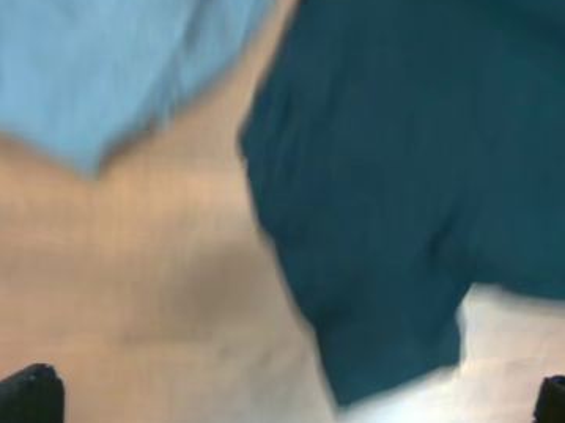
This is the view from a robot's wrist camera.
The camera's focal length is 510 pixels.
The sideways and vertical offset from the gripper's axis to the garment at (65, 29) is 16.8 cm left and 3.1 cm up.
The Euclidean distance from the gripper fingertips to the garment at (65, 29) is 35.5 cm.
